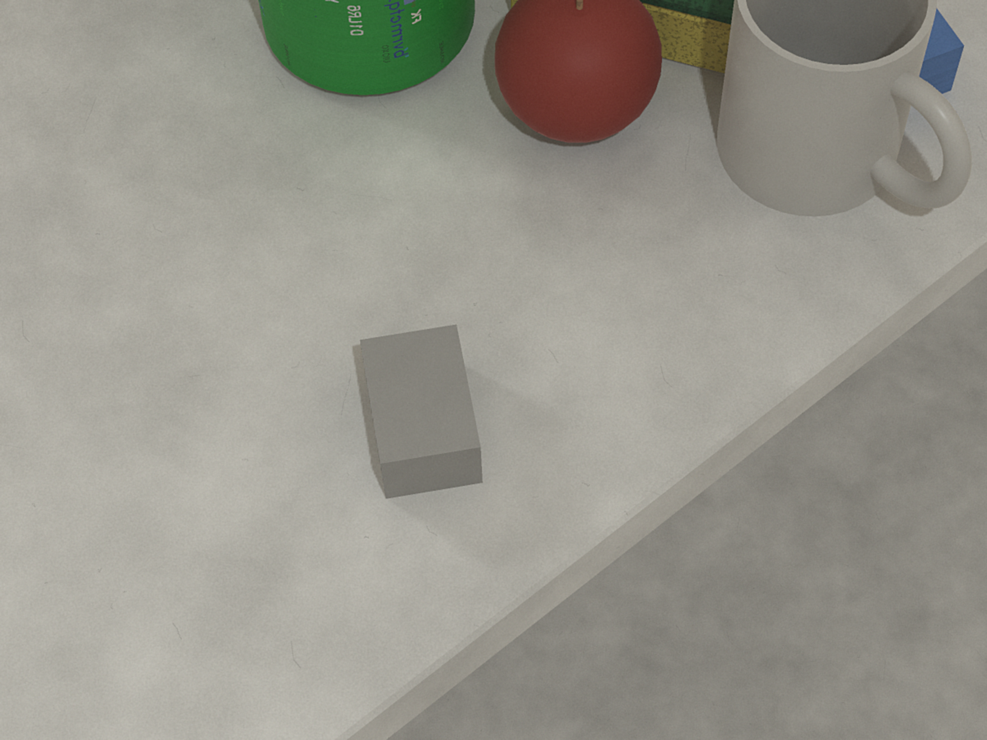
what is distance of the mug at pixel [832, 112] to the camera
Report lengths in cm. Roughly is fine. Write numbers in words.

sixty-nine centimetres

Tell me the distance from the viewpoint to point [891, 565]. Report lengths in cm. Roughly is fine. Write numbers in words.

one hundred fifty-four centimetres

what's the real distance point [535, 39] to the mug at pixel [832, 112]
Report lengths in cm. Roughly is fine. Write numbers in words.

eleven centimetres

From where this photo was taken, how far away is point [451, 389]? Report lengths in cm. Roughly is fine. Write numbers in words.

sixty-seven centimetres

How far into the scene is point [535, 39], counting from the camera? Report lengths in cm. Roughly is fine. Write numbers in words.

seventy-two centimetres

Which is nearer to the camera, would you say: point [949, 86] or point [353, 636]?

point [353, 636]

Would you say the block at pixel [422, 411] or point [865, 419] is farther from the camera?

point [865, 419]

